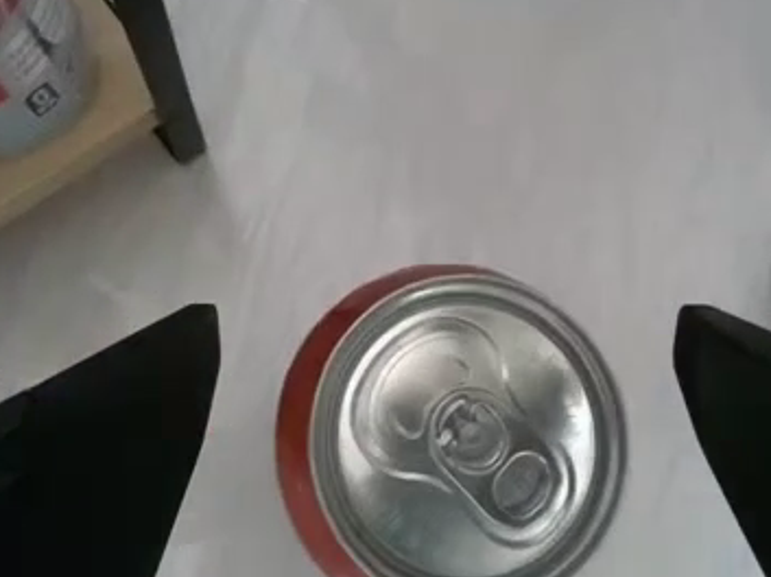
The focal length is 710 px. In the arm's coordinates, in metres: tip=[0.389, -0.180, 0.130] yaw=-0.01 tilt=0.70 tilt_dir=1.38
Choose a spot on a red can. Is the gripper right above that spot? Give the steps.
Red can: pixel (457, 433)
Where the gripper would land: (431, 341)
Offset right in the picture ≈ 0.004 m
Offset up in the picture ≈ -0.015 m
Picture right, in the arm's axes = (cos(yaw), sin(yaw)) = (cos(-0.01), sin(-0.01)) = (1.000, -0.010)
Picture up, in the arm's axes = (-sin(yaw), cos(yaw)) = (0.010, 1.000)
Move = offset right × picture right + offset up × picture up = 0.004 × (1.000, -0.010) + (-0.015) × (0.010, 1.000) = (0.004, -0.015) m
Goal = tip + move = (0.389, -0.180) + (0.004, -0.015) = (0.393, -0.195) m
Length of the move = √(0.004² + (-0.015)²) = 0.016 m
Lined up (within 0.02 m)? 0.016 < 0.02, so yes
